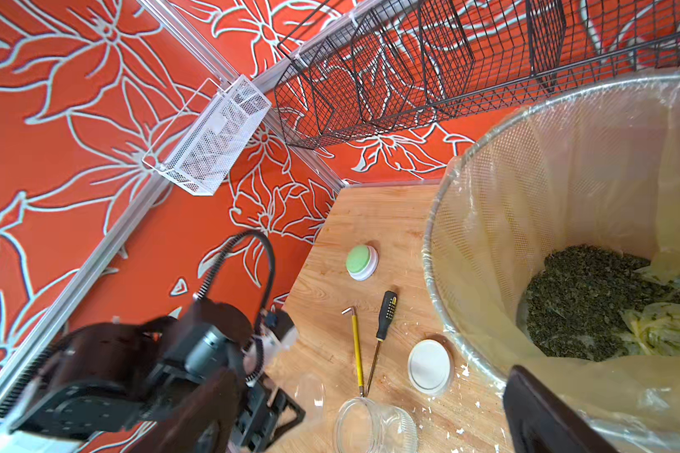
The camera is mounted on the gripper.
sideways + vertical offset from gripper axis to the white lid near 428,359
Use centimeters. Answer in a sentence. The sideways and vertical offset from the gripper's axis to the white lid near 428,359 is 9.6 centimetres to the right and 32.9 centimetres down.
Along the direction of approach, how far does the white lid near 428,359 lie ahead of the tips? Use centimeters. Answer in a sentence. Along the tool axis, the white lid near 428,359 sits beyond the tool tip by 27.5 centimetres.
